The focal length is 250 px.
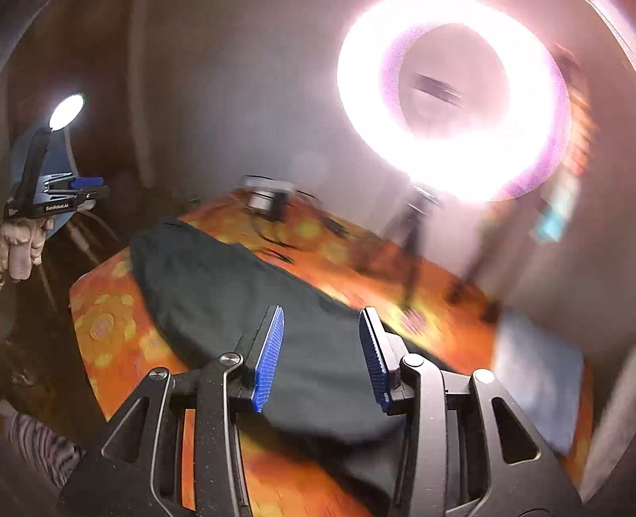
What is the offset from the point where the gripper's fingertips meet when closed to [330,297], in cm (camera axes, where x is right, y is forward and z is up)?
(1.8, 27.2, -4.0)

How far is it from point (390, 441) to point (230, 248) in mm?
427

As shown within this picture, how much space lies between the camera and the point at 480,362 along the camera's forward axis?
32.2 cm

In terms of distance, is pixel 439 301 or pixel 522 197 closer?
pixel 522 197

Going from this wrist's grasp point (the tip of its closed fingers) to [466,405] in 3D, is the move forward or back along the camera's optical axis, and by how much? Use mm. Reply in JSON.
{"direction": "back", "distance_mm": 73}

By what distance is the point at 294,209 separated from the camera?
0.623 m

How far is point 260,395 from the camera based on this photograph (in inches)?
2.69

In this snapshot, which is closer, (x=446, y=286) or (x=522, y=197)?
(x=522, y=197)

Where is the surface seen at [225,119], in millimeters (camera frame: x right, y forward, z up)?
(-300, 666, 418)

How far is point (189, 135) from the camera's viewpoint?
0.855 m

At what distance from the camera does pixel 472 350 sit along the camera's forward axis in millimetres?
341

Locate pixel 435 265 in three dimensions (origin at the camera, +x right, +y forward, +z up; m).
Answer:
(0.258, 0.505, -0.032)

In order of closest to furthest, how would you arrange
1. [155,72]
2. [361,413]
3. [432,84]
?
[361,413], [432,84], [155,72]

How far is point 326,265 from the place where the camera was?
1.569 feet

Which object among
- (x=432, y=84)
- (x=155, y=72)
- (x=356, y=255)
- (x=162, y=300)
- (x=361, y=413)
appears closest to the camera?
(x=361, y=413)

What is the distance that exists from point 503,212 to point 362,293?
28.2 cm

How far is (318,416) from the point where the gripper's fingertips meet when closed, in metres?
0.180

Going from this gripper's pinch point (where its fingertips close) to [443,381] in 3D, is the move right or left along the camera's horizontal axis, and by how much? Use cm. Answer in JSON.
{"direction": "right", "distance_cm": 3.7}

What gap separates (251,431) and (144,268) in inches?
13.70

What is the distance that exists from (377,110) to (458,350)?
17.35 inches

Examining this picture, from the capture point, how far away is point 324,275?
454 mm

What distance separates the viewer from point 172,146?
101.7 cm

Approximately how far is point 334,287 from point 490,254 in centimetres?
32.8

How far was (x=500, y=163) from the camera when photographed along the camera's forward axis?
290mm

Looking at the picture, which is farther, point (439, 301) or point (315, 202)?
point (315, 202)

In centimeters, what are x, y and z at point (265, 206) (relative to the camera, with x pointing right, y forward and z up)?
(-12.9, 57.4, 10.5)

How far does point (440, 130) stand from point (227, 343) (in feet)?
1.522
